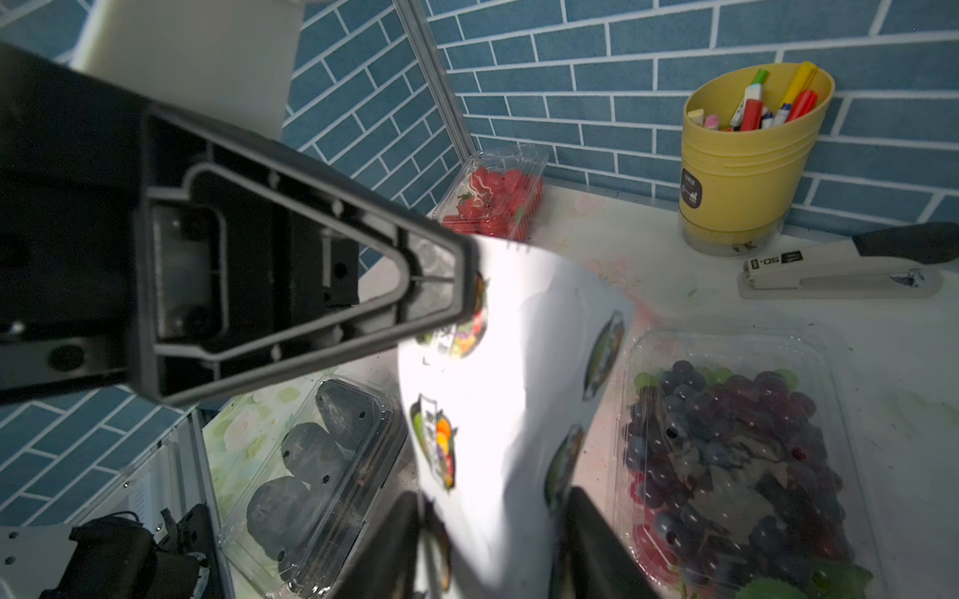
Query: How far are you from the purple-grape box near (737, 441)? Measure from the fingertips. No need to be exact.
Result: ~229 mm
Query: Is the stapler near (840, 270) inside 800 mm of the manipulator's finger tips?
Result: Yes
